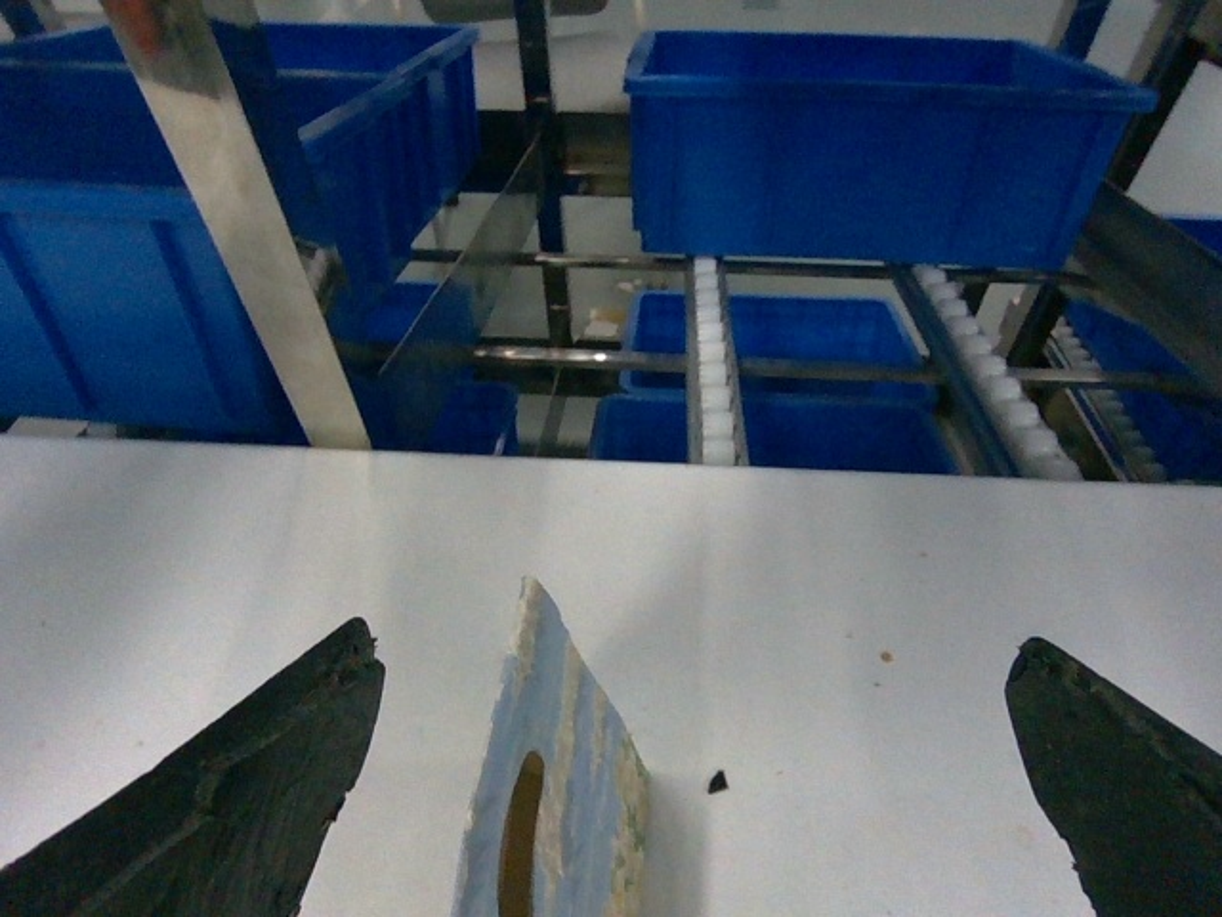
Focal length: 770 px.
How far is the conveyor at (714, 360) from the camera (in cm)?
64.2
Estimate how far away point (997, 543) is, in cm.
39.0
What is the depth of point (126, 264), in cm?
44.0
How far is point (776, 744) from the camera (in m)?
0.324
